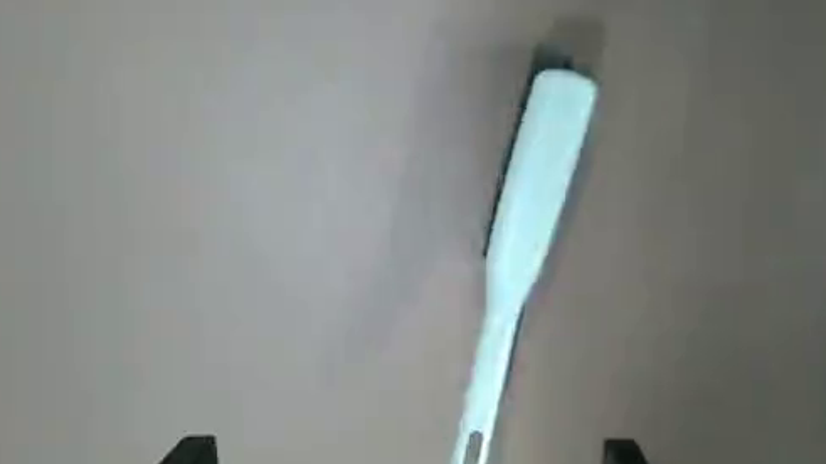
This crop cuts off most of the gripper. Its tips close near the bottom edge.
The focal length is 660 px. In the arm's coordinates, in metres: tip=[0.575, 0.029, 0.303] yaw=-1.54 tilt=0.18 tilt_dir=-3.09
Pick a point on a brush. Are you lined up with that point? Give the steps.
Brush: pixel (522, 247)
Where the gripper would land: (442, 178)
Error right in the image ≈ 0.054 m
Error up in the image ≈ -0.043 m
Image right, in the arm's axes = (cos(yaw), sin(yaw)) = (cos(-1.54), sin(-1.54)) = (0.031, -1.000)
Image up, in the arm's axes = (-sin(yaw), cos(yaw)) = (1.000, 0.031)
Move = error right · image right + error up · image up = 0.054 · (0.031, -1.000) + (-0.043) · (1.000, 0.031) = (-0.041, -0.055) m
Target = tip + move = (0.575, 0.029) + (-0.041, -0.055) = (0.534, -0.026) m
Distance to move = √((-0.041)² + (-0.055)²) = 0.069 m
Lined up (within 0.02 m)? 0.069 ≥ 0.02, so no
